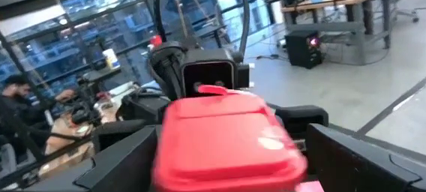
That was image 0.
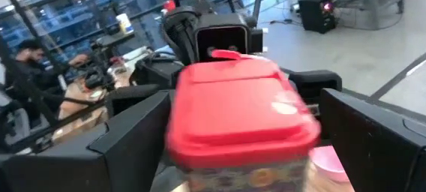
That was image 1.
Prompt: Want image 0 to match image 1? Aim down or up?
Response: down

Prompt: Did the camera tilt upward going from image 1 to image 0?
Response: yes

